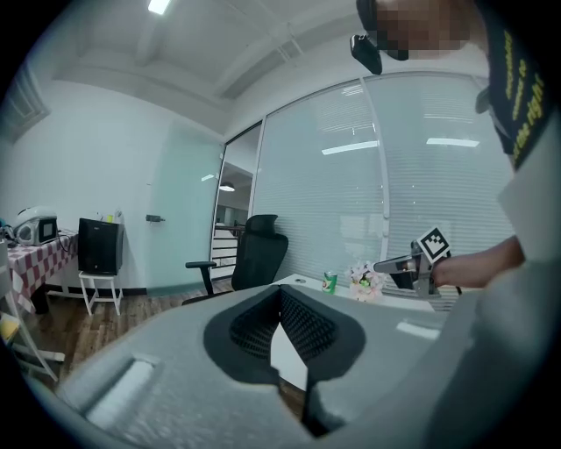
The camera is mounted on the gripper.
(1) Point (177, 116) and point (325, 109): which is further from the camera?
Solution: Point (177, 116).
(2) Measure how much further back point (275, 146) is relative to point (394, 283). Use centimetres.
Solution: Around 64.5 cm.
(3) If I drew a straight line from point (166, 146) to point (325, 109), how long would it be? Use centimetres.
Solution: Around 190.6 cm.
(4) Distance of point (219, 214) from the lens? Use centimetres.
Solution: Around 201.0 cm.
